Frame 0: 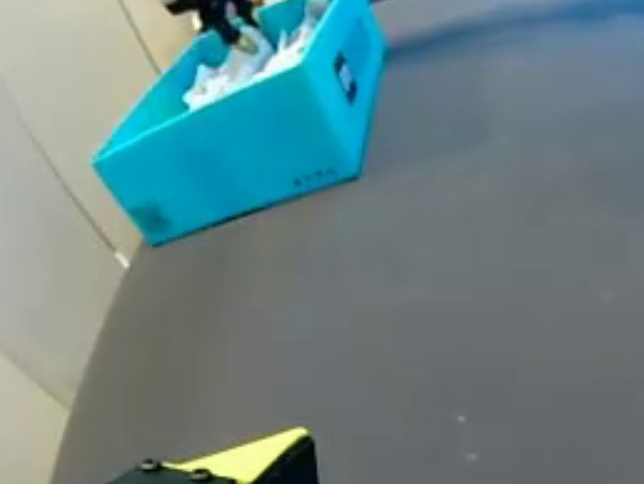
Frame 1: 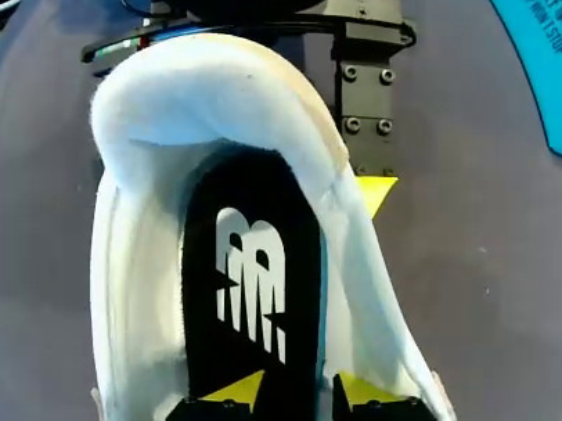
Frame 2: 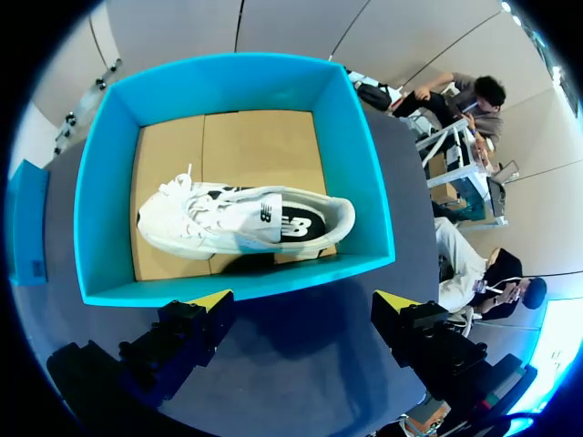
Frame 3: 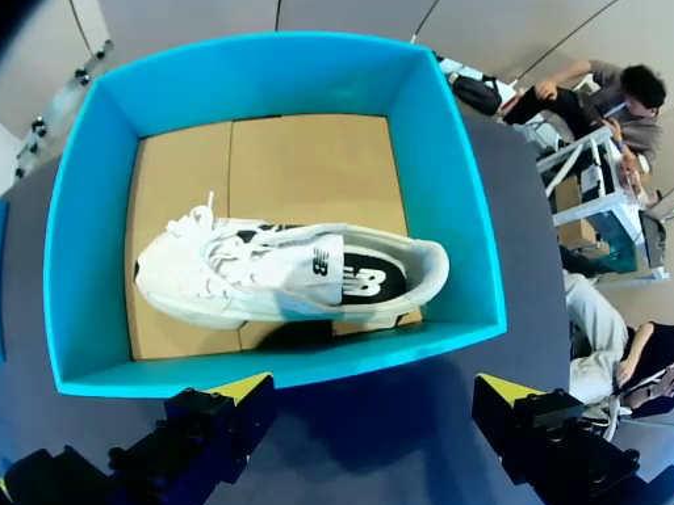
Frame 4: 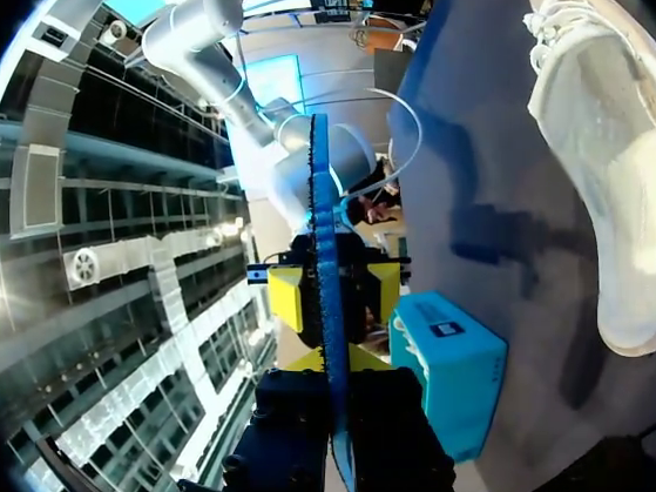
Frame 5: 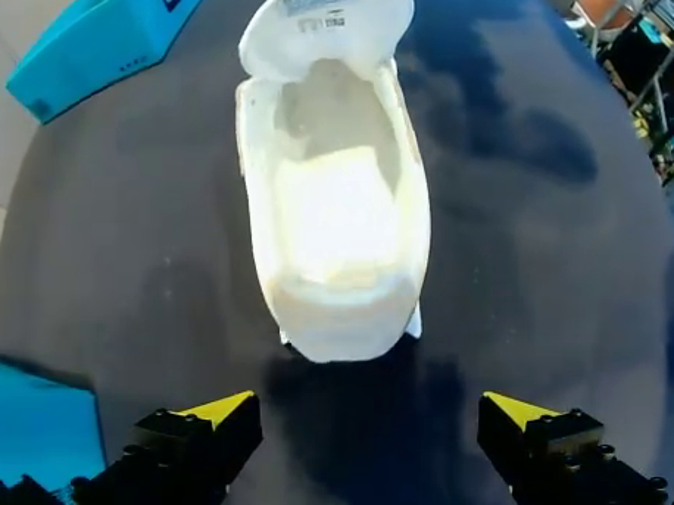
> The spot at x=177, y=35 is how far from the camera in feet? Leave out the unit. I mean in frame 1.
0.3
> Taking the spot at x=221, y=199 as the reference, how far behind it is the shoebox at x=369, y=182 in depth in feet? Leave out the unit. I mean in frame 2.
0.1
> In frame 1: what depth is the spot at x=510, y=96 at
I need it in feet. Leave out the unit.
0.6
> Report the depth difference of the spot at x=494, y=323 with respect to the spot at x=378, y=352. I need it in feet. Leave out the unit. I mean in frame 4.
-5.8
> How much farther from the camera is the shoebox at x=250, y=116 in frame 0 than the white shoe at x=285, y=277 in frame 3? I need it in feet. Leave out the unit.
1.0
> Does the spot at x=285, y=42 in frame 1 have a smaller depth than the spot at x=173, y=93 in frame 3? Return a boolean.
true
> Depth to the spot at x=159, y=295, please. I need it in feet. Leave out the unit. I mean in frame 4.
13.1
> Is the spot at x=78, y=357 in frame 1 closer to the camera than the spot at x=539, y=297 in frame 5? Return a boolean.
true
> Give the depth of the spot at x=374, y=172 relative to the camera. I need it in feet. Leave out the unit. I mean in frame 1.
0.3
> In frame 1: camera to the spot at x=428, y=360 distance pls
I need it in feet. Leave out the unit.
0.5
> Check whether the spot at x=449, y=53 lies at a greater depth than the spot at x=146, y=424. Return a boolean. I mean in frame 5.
true
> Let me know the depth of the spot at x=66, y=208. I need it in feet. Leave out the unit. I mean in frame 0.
6.4
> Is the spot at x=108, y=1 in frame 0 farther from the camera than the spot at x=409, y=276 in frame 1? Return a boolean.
true
